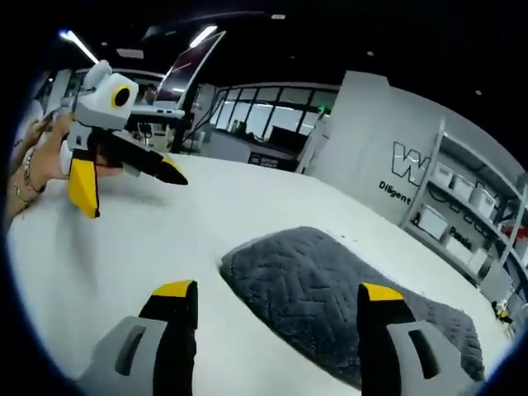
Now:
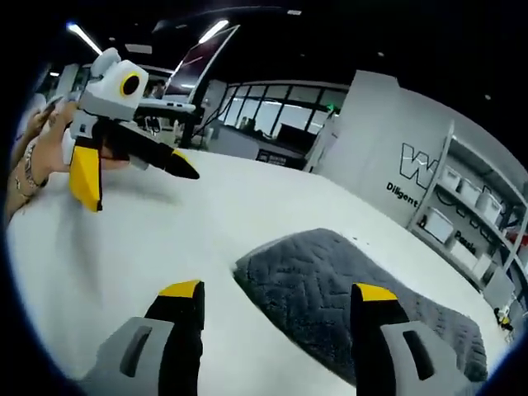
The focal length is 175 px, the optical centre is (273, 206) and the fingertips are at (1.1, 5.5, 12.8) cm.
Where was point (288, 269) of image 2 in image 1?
[269, 263]
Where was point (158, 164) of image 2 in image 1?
[149, 172]
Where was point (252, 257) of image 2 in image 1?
[236, 253]
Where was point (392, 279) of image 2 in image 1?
[378, 274]
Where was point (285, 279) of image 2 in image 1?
[267, 273]
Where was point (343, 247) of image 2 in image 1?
[327, 244]
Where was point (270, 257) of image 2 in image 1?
[252, 253]
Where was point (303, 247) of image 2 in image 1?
[285, 243]
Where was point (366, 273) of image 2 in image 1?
[351, 268]
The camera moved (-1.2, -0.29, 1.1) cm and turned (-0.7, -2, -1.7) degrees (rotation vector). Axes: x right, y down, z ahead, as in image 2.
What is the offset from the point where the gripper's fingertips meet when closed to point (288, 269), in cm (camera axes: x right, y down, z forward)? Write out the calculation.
Same point in image 1: (269, 263)
Lens distortion: small
Without the rotation = (269, 263) rotated by (0.7, 2, 1.7) degrees = (273, 261)
Disparity in x = 273 - 288 = -15 px
Pixels from centre = 273 - 273 = 0 px
Depth = (focal length × move right - pixels from centre × move ahead) / disparity = (175 × (-1.2) - 0 × 1.1) / (-15) = (-210 - 0) / (-15) = -210 / (-15) = 14.0 cm
Right of the camera ≈ 1.2 cm
Down from the camera ≈ 5.3 cm
Offset = (right, down, depth) - fingertips = (1.2, 5.3, 14.0) - (1.1, 5.5, 12.8) = (0.1, -0.2, 1.2) cm
Would the fingertips close on that exact spot? maybe
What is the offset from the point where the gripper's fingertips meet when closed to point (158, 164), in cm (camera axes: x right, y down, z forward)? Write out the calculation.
Same point in image 1: (149, 172)
Lens distortion: too large to triangulate
Depth ≈ 17.2 cm
Right of the camera ≈ -13.8 cm
Down from the camera ≈ -5.0 cm
Offset = (right, down, depth) - fingertips = (-13.8, -5.0, 17.2) - (1.1, 5.5, 12.8) = (-14.9, -10.5, 4.4) cm
Would the fingertips close on that exact spot? no
